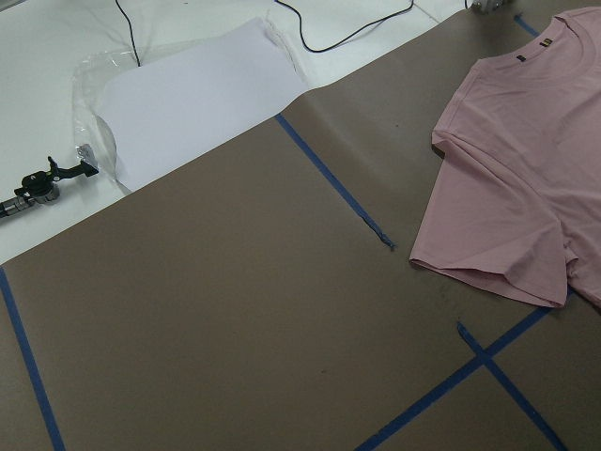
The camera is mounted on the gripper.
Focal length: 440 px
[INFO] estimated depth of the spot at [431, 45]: 65.5 cm
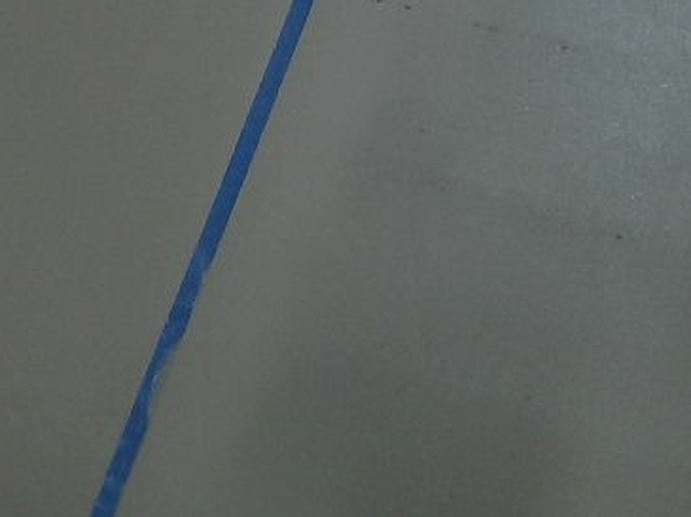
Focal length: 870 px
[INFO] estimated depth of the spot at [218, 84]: 42.1 cm
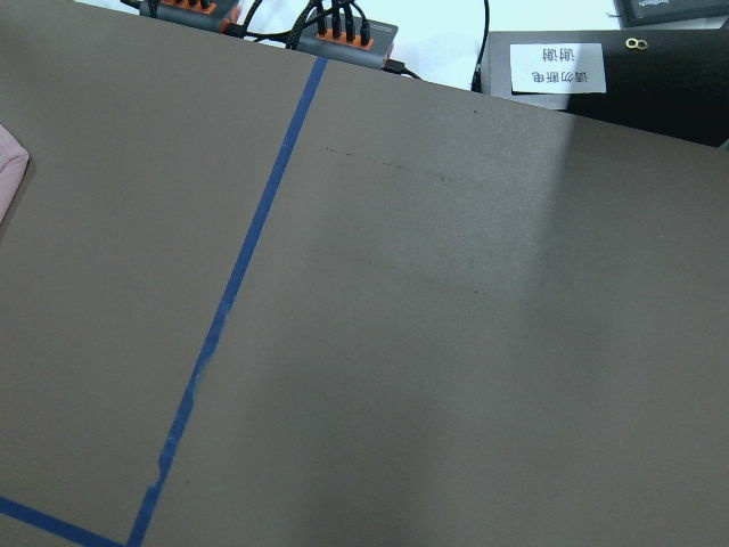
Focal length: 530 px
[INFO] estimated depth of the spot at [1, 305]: 40.9 cm
